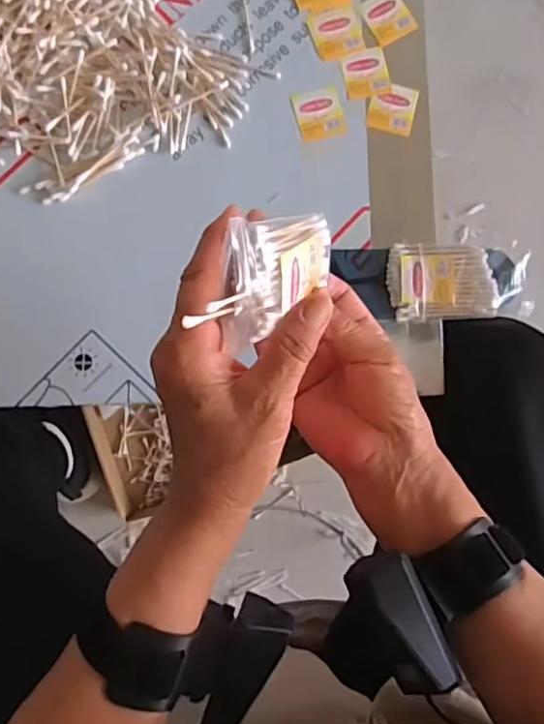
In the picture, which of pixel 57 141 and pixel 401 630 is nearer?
pixel 401 630

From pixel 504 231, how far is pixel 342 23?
2.170 ft

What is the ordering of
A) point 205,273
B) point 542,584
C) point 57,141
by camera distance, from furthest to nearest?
point 57,141, point 542,584, point 205,273

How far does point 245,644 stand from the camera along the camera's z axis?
294 millimetres

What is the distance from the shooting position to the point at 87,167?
48.4cm

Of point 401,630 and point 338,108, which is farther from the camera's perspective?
point 338,108

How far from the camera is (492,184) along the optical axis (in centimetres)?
106.1

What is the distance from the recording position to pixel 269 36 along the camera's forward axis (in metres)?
0.517

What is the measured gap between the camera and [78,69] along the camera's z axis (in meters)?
0.483

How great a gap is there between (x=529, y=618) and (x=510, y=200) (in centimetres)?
90.4

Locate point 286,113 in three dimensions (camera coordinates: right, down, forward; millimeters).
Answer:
(12, -210, 513)

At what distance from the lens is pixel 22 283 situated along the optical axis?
496mm

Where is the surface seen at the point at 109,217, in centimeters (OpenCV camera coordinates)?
(-13.5, -12.0, 50.5)

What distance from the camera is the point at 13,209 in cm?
48.4

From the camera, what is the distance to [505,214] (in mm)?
1071

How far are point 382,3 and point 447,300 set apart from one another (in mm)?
268

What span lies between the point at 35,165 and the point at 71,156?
1.21 inches

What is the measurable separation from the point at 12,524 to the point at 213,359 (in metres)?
0.311

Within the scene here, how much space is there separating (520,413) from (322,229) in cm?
23.3

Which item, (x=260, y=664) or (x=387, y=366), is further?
(x=387, y=366)

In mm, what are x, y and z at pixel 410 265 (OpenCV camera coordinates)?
(113, -79, 497)

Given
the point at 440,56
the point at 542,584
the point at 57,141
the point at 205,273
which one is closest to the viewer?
the point at 205,273

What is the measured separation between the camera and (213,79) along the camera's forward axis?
1.663ft
